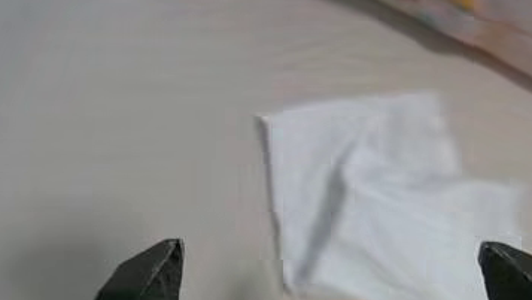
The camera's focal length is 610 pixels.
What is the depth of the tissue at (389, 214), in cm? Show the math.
Real size ≈ 12.0 cm
Endpoints: (273, 214), (517, 214)
Size in pixels = 517 - 273 = 244 px
Depth = focal length * real size / size in pixels = 610 * 12.0 / 244 = 30.0 cm
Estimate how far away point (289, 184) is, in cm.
31.1
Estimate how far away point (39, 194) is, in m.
0.329
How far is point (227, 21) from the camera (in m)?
0.357
